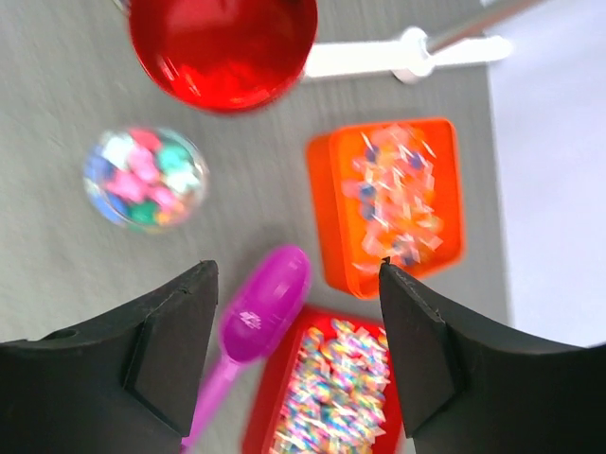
Does pixel <504, 108> fall at a range of less than 1m from the camera? True or false?
true
From the camera's viewpoint, is pixel <269, 184> closer in than pixel <562, 213>? True or false?
true
Guess how far pixel <43, 40> is from the lens.
Seen from the camera, pixel <43, 40> lies at a depth of 0.288m.
So how far is pixel <504, 108> from pixel <299, 43>?
The vector from pixel <504, 108> to pixel <299, 43> has a length of 0.552m.
I'd like the distance from the camera to pixel <242, 172>.
Judging by eye, pixel <242, 172> is 0.379m from the camera.
Say which is nearer to the lens: pixel <299, 43> or pixel <273, 324>.
From the camera's viewpoint, the closer of pixel <299, 43> and pixel <273, 324> is pixel <299, 43>.
how far pixel <242, 172> from pixel <43, 40>
Pixel <242, 172> and pixel <43, 40> are 0.192m apart.
Kindly provide the distance between pixel <562, 213> and pixel <269, 184>.
Pixel <269, 184> lies at a distance from pixel <562, 213> of about 0.441m.
